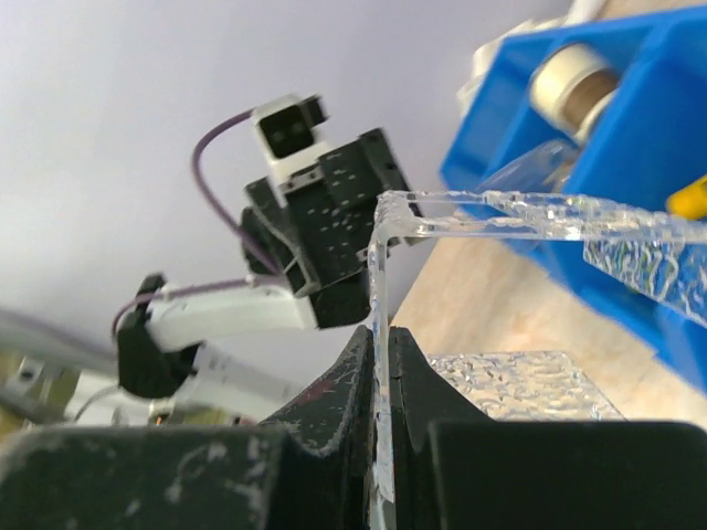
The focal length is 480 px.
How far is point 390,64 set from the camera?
0.777 m

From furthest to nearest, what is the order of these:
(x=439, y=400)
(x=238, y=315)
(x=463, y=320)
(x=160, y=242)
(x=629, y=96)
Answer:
(x=160, y=242) → (x=463, y=320) → (x=238, y=315) → (x=629, y=96) → (x=439, y=400)

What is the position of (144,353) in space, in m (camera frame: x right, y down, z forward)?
(-0.229, 0.098, 0.548)

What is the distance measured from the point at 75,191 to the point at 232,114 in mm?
289

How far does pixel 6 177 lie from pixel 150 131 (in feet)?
0.780

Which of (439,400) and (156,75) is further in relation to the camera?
(156,75)

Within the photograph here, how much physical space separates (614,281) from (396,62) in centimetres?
52.5

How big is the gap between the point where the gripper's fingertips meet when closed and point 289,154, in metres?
0.296

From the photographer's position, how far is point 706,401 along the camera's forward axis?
331 millimetres

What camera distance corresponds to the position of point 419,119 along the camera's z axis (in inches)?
32.34

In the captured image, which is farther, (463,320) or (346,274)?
(463,320)

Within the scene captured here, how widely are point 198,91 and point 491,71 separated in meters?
0.449

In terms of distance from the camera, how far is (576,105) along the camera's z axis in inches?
16.99

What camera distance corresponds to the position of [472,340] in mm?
654

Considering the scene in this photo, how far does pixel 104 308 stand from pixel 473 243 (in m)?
0.685

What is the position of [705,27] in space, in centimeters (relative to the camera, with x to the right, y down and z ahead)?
(25.5, -17.3, 32.1)

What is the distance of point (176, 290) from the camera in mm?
550

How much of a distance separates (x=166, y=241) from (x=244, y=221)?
0.460 m

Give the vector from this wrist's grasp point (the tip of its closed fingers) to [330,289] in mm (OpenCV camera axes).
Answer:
(-32, 4, 345)

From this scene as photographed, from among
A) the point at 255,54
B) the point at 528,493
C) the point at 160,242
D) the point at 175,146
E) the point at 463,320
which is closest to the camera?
the point at 528,493

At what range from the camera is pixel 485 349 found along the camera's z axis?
0.620m

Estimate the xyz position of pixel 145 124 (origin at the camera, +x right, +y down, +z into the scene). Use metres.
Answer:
(-0.326, -0.222, 0.786)

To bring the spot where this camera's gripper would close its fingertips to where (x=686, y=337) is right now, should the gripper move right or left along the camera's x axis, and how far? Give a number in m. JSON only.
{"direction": "right", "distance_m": 0.183}

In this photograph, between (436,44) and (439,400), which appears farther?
(436,44)

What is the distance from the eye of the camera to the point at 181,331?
541mm

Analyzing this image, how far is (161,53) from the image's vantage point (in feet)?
2.435

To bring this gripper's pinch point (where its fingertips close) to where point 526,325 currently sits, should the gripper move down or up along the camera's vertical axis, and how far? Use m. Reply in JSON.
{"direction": "down", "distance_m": 0.051}
